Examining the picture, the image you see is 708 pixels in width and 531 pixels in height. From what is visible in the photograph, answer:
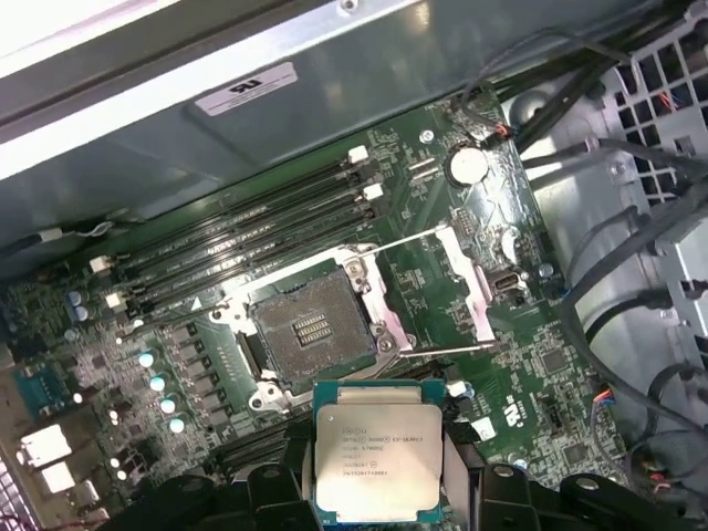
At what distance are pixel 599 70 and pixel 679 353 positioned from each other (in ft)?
0.59

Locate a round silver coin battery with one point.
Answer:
[467, 166]

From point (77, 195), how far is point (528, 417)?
258 millimetres

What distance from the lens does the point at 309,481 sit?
0.13 m

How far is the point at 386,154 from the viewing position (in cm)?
24.4

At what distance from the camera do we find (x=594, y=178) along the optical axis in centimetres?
26.0

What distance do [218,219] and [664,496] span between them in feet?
1.01

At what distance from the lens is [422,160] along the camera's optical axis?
0.24 metres

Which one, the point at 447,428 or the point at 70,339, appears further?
the point at 70,339

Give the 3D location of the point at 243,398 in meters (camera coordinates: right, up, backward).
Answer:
(-0.064, -0.075, -0.256)

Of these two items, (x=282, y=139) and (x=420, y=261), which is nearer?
(x=282, y=139)

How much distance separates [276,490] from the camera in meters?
0.10

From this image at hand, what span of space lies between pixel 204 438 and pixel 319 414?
0.15m

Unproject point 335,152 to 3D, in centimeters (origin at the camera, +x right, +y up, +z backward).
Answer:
(-1.0, 6.6, -24.2)

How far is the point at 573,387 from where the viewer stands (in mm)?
258

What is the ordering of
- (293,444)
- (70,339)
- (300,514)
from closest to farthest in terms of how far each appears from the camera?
(300,514), (293,444), (70,339)

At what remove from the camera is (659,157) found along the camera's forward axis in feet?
0.74

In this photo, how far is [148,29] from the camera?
92mm
